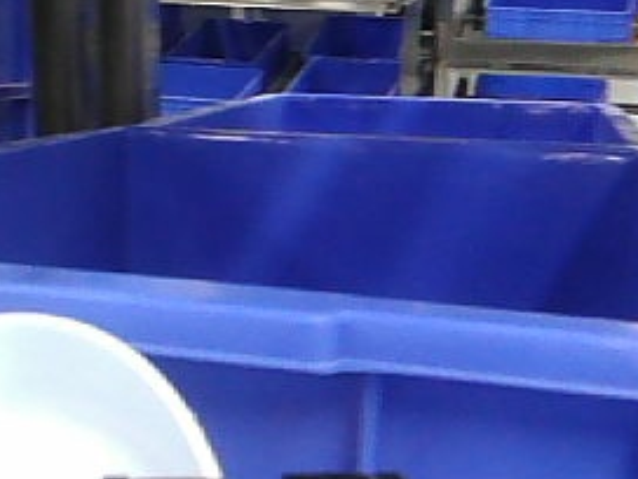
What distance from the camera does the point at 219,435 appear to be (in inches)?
12.35

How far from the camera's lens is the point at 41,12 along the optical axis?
0.886m

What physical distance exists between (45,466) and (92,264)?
47.5 centimetres

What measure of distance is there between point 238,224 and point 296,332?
1.738 ft

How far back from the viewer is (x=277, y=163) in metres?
0.812

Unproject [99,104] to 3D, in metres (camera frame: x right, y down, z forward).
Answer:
(-0.181, -0.112, 0.948)

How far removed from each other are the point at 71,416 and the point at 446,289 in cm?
57.2

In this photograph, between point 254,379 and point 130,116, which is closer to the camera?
point 254,379

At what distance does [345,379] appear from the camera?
0.300m

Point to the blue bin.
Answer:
[200,280]

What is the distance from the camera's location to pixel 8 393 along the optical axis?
0.255 meters

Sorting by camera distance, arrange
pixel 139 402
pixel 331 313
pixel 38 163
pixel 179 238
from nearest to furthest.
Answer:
pixel 139 402
pixel 331 313
pixel 38 163
pixel 179 238

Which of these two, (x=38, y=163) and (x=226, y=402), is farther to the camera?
(x=38, y=163)

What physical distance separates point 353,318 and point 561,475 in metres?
0.067

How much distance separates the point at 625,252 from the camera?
24.66 inches

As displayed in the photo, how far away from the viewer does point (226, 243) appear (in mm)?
817

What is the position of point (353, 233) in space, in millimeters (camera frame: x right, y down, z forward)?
(24, -4, 818)

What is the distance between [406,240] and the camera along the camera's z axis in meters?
0.808
